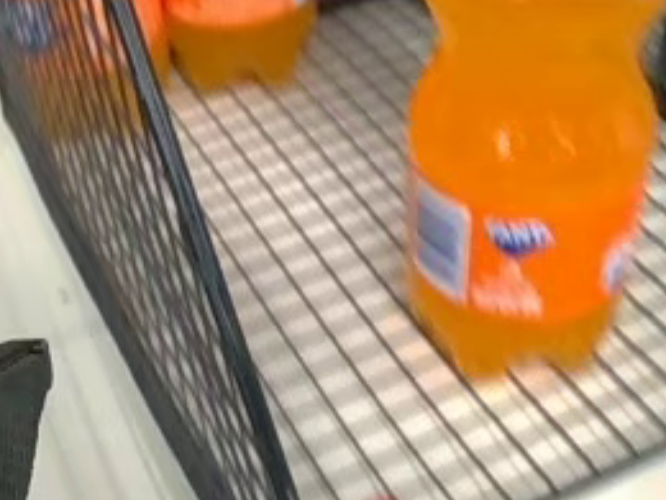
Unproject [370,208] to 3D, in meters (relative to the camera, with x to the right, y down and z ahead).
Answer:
(0.013, -0.014, 0.358)

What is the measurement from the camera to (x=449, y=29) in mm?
235

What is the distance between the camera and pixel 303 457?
27.8 centimetres

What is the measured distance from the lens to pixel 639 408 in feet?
0.93

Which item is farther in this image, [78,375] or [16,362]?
[78,375]

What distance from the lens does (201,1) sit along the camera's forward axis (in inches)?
14.92

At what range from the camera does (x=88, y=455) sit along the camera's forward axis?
0.923ft

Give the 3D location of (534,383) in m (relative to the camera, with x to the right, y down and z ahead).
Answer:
(0.058, 0.039, 0.294)

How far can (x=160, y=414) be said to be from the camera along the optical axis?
28.4 centimetres

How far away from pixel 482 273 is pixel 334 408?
6.0 centimetres

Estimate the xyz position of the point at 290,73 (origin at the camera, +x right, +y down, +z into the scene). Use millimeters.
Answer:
(-17, -71, 412)

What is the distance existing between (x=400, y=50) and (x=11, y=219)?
0.18 metres

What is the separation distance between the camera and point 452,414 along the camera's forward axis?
0.942ft

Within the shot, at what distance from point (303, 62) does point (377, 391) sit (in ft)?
0.60

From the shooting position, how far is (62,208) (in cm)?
34.6

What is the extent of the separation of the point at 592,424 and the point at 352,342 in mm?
75

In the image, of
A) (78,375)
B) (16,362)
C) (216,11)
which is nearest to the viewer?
(16,362)

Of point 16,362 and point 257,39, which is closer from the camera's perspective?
point 16,362

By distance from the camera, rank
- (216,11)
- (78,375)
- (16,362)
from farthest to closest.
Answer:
(216,11) → (78,375) → (16,362)

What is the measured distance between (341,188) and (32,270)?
11.2cm

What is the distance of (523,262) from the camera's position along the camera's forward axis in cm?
26.1
